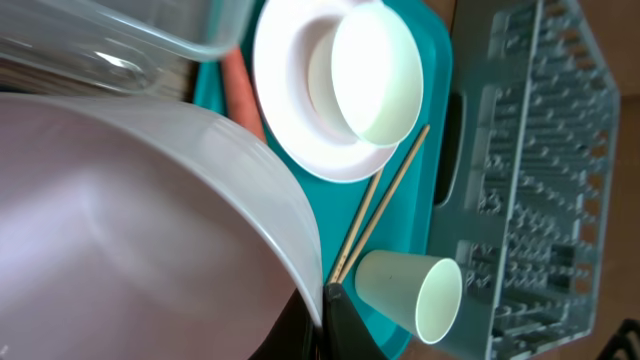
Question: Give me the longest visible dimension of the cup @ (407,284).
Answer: 101 mm.

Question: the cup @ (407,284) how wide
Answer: 69 mm.

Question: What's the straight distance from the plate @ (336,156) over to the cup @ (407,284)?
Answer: 131 mm.

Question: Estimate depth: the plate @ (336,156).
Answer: 308 mm.

